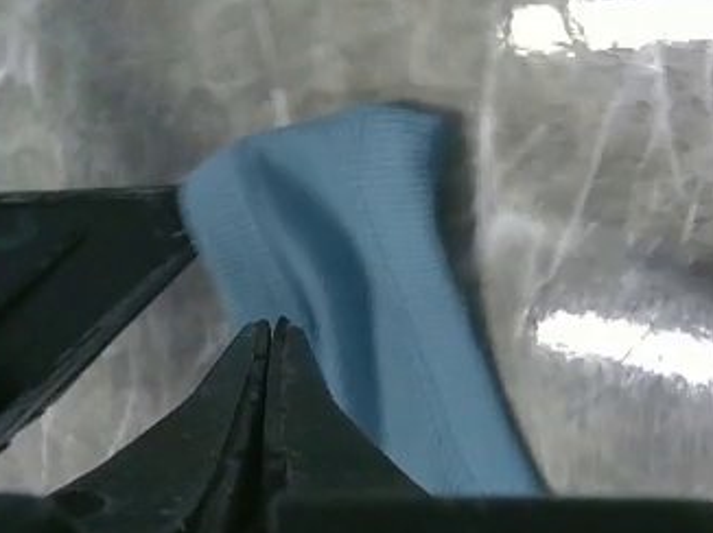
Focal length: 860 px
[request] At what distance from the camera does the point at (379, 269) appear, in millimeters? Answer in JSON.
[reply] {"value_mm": 192}
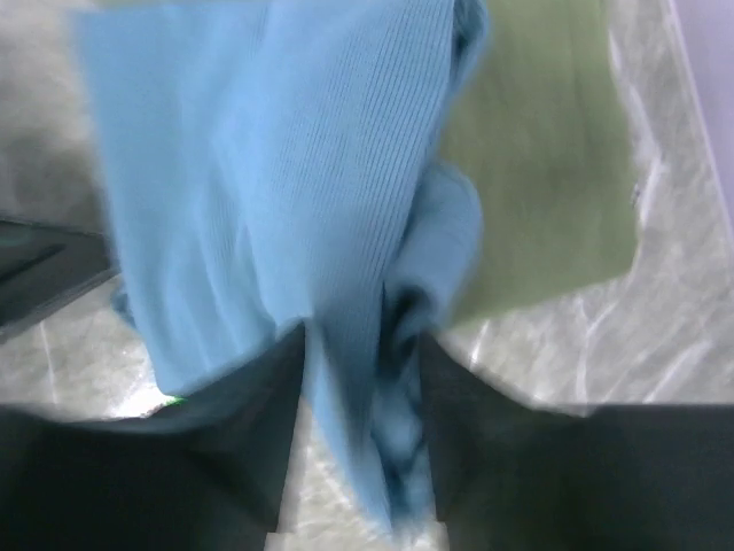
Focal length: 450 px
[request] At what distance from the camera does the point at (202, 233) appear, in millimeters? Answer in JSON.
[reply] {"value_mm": 217}
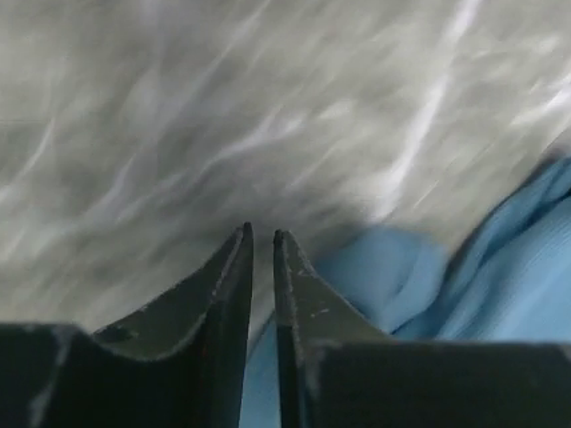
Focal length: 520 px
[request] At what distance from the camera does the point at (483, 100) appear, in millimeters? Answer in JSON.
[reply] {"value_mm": 171}
